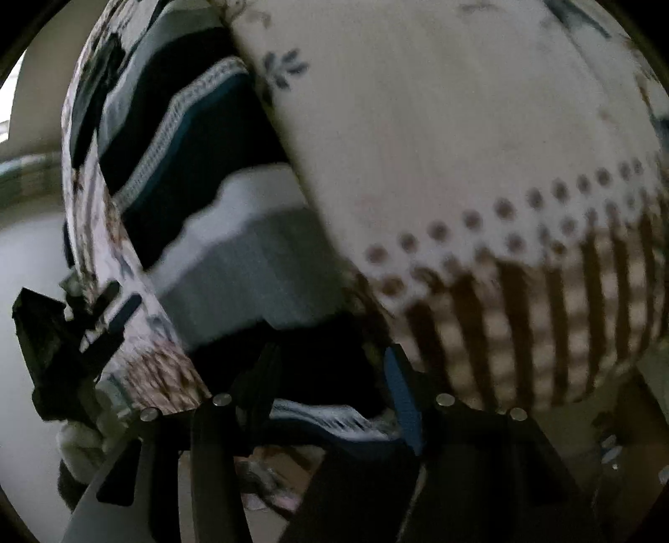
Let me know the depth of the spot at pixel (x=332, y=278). 18.5cm
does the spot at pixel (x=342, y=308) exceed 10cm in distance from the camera Yes
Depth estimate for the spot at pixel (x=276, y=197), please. 17.2cm
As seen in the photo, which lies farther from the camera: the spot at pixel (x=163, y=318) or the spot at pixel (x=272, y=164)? The spot at pixel (x=163, y=318)
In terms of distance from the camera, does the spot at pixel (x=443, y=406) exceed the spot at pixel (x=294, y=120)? No
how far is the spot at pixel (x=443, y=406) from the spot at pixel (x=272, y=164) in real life 17.8cm
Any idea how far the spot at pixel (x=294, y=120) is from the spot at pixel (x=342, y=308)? 14.1cm
